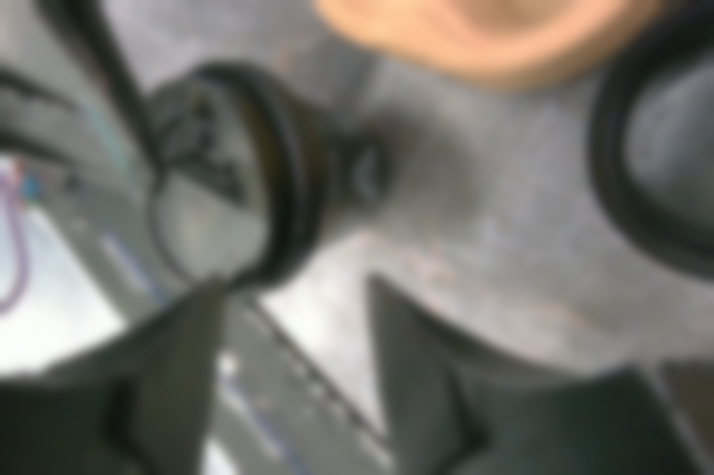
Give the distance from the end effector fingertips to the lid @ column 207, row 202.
roughly 41 mm
